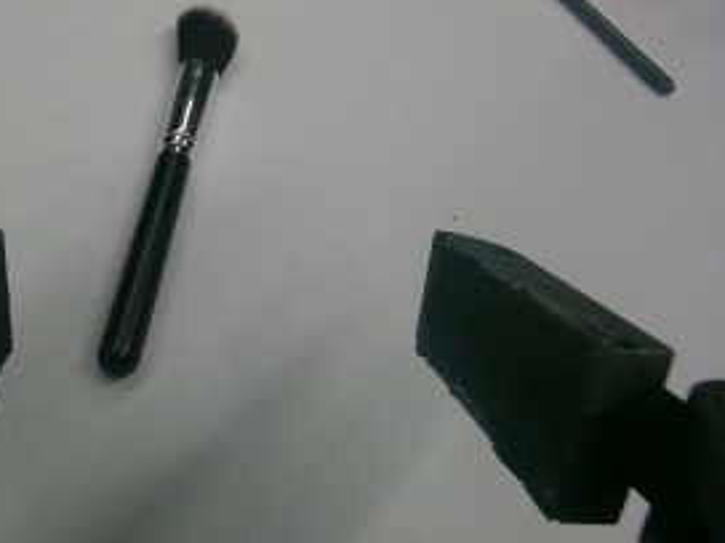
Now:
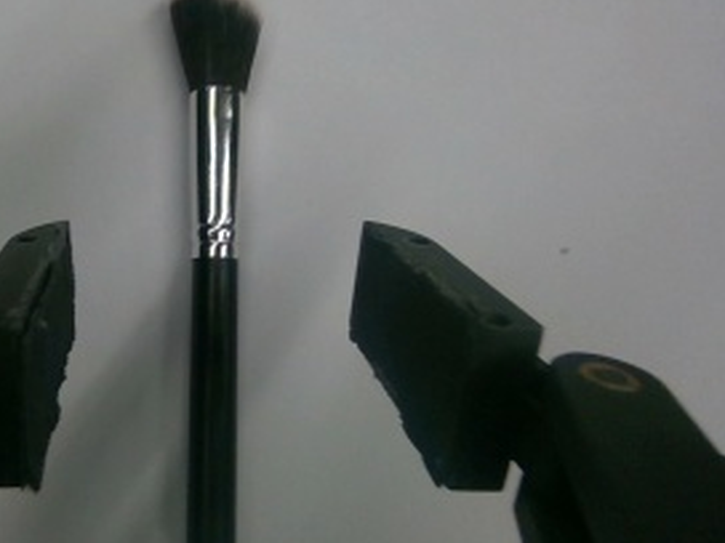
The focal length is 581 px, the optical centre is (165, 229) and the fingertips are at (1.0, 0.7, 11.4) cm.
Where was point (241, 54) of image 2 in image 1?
[221, 47]
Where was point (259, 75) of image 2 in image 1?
[233, 72]
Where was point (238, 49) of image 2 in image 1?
[219, 43]
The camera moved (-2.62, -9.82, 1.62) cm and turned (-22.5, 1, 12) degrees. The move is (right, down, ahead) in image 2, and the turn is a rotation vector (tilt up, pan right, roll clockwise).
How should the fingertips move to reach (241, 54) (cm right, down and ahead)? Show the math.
Same point in image 1: (221, 47)
Lens distortion: small
Corrected for the turn = (221, 47) rotated by (22.5, -1, -12) degrees = (147, -264)
Parallax in y = -264 - 54 = -318 px
Pixels from centre = -264 - 229 = -493 px
Depth = (focal length * move down - pixels from centre * move ahead) / parallax = (581 * (-9.82) - (-493) * 1.62) / (-318) = (-5705.42 - (-798.66)) / (-318) = -4906.76 / (-318) = 15.4 cm
Right of the camera = (x - centre x) * depth / focal length = (241 - 165) * 15.4 / 581 = 2.0 cm
Down from the camera = (y - centre y) * depth / focal length = (54 - 229) * 15.4 / 581 = -4.6 cm
From the fingertips = (right, down, depth) - fingertips = (2.0, -4.6, 15.4) - (1.0, 0.7, 11.4) = (1.0, -5.3, 4.0) cm
Between the fingers? no
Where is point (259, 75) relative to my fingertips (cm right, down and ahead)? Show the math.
Same point in image 1: (233, 72)
Lens distortion: small
Corrected for the turn = (233, 72) rotated by (22.5, -1, -12) degrees = (167, -230)
Parallax in y = -230 - 75 = -305 px
Pixels from centre = -230 - 229 = -459 px
Depth = (focal length * move down - pixels from centre * move ahead) / parallax = (581 * (-9.82) - (-459) * 1.62) / (-305) = (-5705.42 - (-743.58)) / (-305) = -4961.84 / (-305) = 16.3 cm
Right of the camera = (x - centre x) * depth / focal length = (259 - 165) * 16.3 / 581 = 2.6 cm
Down from the camera = (y - centre y) * depth / focal length = (75 - 229) * 16.3 / 581 = -4.3 cm
From the fingertips = (right, down, depth) - fingertips = (2.6, -4.3, 16.3) - (1.0, 0.7, 11.4) = (1.6, -5.0, 4.9) cm
Between the fingers? no
